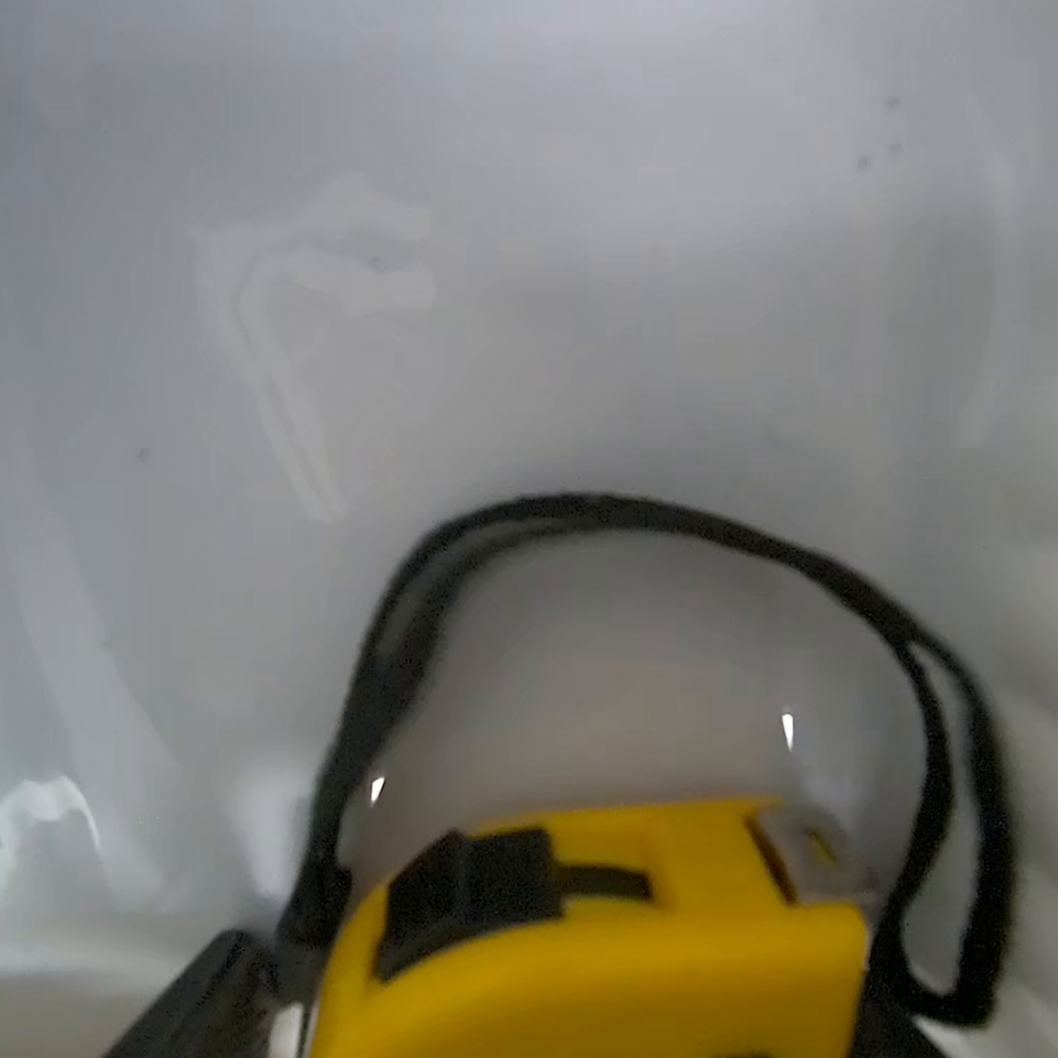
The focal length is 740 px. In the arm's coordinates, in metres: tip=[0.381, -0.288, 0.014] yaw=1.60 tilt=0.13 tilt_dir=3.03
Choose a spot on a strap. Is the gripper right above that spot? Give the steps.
Strap: at (481, 536)
Where the gripper would land: (526, 951)
Offset right in the picture: about -0.005 m
Offset up in the picture: about 0.056 m
Picture right, in the arm's axes = (cos(yaw), sin(yaw)) = (cos(1.60), sin(1.60)) = (-0.029, 1.000)
Picture up, in the arm's axes = (-sin(yaw), cos(yaw)) = (-1.000, -0.029)
Move = offset right * picture right + offset up * picture up = -0.005 * (-0.029, 1.000) + 0.056 * (-1.000, -0.029) = (-0.056, -0.007) m
Goal = tip + move = (0.381, -0.288) + (-0.056, -0.007) = (0.325, -0.295) m
Length of the move = sqrt((-0.056)^2 + (-0.007)^2) = 0.056 m
Lined up (within 0.02 m)? 0.056 >= 0.02, so no
